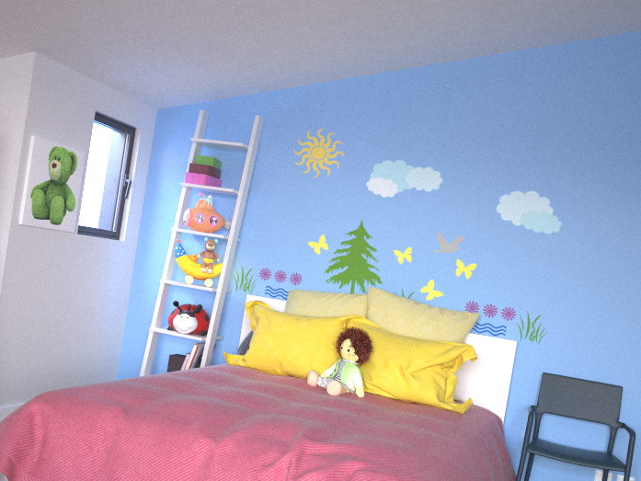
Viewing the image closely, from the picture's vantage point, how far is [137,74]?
440 centimetres

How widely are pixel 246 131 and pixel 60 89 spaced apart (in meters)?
1.16

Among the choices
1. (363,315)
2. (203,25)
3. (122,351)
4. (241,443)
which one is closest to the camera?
(241,443)

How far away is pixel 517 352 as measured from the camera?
4340mm

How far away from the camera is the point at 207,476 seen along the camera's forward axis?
250 cm

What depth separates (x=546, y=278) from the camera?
4.33 metres

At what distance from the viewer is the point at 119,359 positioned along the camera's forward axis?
16.5 ft

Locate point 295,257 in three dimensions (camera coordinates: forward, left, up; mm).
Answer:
(4755, 146, -103)

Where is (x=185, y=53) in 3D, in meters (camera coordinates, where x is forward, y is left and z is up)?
(4.14, 0.68, 0.94)

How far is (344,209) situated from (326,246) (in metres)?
0.24

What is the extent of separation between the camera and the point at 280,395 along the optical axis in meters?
3.41

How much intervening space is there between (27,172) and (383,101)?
6.49 feet

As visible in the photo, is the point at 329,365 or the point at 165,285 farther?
the point at 165,285

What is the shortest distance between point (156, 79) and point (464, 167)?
69.2 inches

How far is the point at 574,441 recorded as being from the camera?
166 inches

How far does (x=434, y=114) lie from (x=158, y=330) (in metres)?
1.97

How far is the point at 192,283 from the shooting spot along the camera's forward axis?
477 centimetres

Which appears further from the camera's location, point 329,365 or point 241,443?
point 329,365

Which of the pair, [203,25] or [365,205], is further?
[365,205]

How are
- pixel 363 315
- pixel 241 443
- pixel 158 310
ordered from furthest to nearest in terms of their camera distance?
pixel 158 310 → pixel 363 315 → pixel 241 443

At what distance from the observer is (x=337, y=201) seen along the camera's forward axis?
4.70m

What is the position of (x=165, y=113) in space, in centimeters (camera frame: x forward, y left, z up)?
(509, 97, 79)

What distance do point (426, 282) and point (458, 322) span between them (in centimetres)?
38
